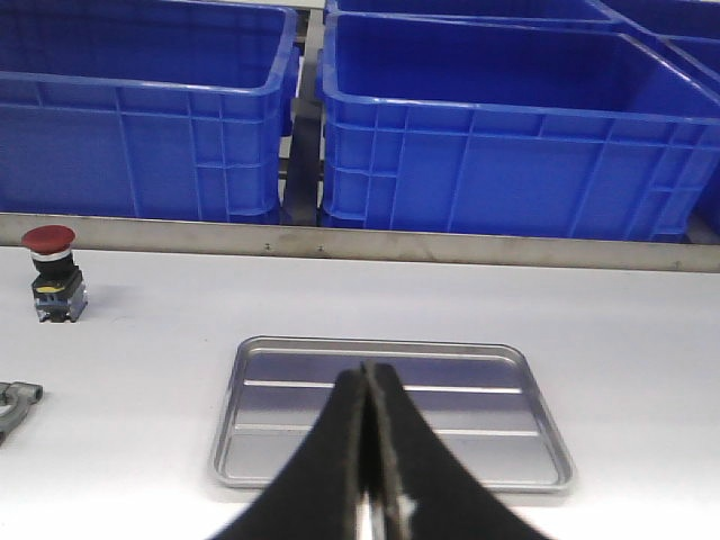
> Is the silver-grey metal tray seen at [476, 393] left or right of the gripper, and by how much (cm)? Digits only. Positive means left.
-9
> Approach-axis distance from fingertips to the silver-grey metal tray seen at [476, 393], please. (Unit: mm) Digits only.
272
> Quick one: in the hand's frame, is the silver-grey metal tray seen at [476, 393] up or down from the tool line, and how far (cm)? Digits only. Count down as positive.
18
